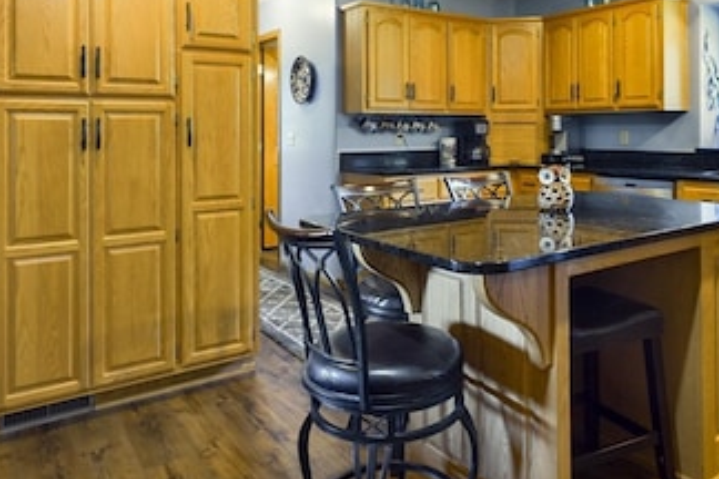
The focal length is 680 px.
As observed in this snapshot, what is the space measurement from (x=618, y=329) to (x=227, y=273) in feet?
6.72

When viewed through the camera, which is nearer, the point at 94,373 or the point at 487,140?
the point at 94,373

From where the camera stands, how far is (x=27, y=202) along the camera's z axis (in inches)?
117

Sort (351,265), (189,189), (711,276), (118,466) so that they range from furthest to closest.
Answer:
(189,189), (118,466), (711,276), (351,265)

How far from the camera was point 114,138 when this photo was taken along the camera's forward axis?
3.11 m

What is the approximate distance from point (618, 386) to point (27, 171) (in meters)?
2.47

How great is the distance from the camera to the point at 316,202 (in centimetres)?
533

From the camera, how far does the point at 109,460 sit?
2.77 m

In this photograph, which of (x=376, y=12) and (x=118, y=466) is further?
(x=376, y=12)

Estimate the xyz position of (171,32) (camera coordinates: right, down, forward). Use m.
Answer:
(-0.82, -0.94, 3.17)

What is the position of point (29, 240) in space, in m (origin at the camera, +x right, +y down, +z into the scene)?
(-1.30, -0.01, 3.00)

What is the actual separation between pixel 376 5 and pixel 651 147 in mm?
2285

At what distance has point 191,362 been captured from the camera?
3372mm

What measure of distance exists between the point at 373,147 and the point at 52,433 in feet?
9.64

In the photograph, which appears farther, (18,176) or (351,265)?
(18,176)

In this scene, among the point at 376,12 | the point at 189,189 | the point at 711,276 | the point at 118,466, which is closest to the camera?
the point at 711,276

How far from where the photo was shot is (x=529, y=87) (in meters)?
5.20

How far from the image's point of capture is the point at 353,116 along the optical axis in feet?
16.8

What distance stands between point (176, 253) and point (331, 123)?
2.13 metres

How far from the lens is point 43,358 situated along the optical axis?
3070mm

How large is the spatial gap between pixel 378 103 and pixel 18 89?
2445 mm

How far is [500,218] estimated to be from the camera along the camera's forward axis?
2.27m

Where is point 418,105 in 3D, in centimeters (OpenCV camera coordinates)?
(46, -101, 499)
